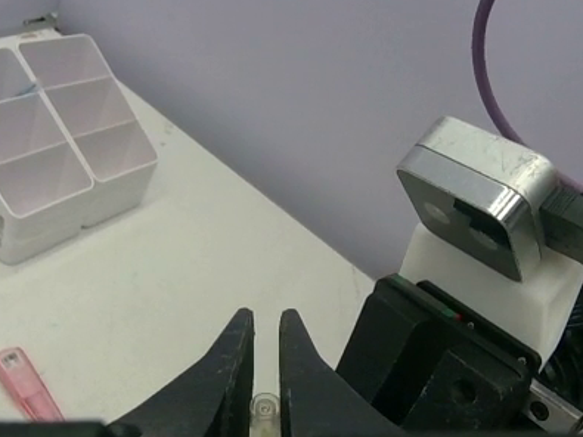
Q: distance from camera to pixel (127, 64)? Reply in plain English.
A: 35.4 inches from the camera.
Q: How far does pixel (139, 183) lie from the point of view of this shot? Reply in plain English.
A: Estimated at 25.7 inches.
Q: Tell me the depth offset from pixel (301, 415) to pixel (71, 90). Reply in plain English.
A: That's about 21.1 inches.
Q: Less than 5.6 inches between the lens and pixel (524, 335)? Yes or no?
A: no
